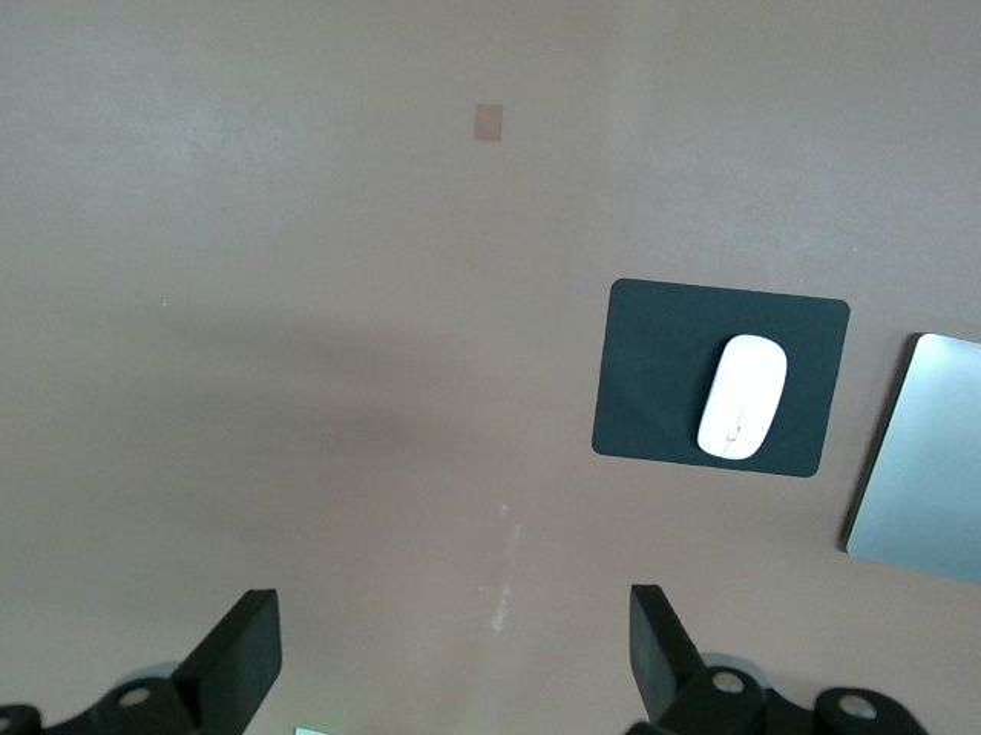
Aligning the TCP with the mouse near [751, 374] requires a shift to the right.
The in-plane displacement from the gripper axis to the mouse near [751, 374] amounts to 0.229m right and 0.032m up.
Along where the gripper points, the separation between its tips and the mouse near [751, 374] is 0.346m.
